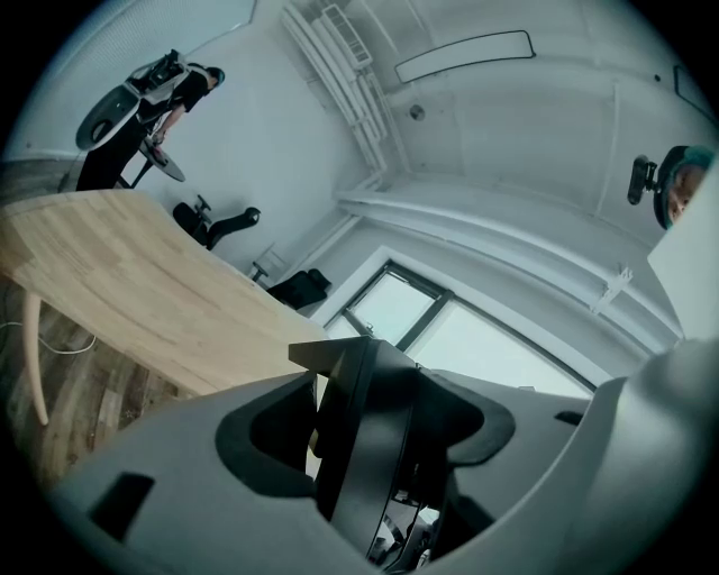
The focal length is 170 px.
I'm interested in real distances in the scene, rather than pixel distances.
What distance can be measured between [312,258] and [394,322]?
4.401 feet

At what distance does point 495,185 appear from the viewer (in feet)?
4.982

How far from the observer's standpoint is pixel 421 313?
5.376ft

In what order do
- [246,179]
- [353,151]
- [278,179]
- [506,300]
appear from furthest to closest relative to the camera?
1. [353,151]
2. [278,179]
3. [246,179]
4. [506,300]

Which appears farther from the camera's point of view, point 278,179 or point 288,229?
point 288,229

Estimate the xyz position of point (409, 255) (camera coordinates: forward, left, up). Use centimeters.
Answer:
(170.1, -47.0, 34.7)

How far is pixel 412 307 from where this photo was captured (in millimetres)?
1727

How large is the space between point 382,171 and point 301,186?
1.151 metres

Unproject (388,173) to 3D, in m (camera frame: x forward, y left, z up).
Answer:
(2.342, -0.378, 1.802)

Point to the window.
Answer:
(449, 326)

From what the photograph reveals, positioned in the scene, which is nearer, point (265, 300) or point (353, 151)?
point (265, 300)

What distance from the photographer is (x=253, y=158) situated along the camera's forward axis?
1526 millimetres

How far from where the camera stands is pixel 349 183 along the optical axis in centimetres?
241.2

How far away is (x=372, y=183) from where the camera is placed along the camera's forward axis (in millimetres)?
2260

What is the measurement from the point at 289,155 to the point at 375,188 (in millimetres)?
1292

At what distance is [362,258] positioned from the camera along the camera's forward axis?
2016mm

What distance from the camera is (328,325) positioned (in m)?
2.063

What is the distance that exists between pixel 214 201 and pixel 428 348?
283.5cm
